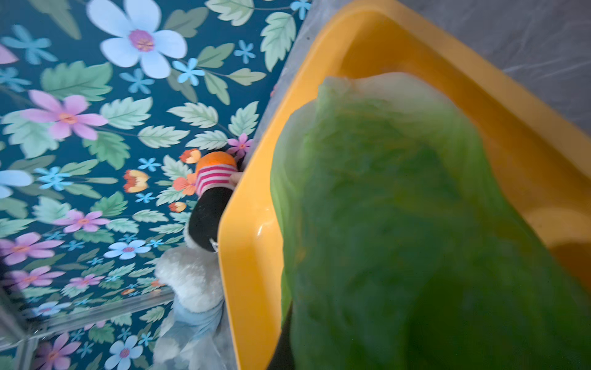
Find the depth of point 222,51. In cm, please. around 27.3 cm
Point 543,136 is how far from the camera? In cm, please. around 7.4 cm
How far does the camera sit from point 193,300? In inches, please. around 14.8 in
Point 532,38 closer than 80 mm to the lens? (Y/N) N
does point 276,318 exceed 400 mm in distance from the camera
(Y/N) N
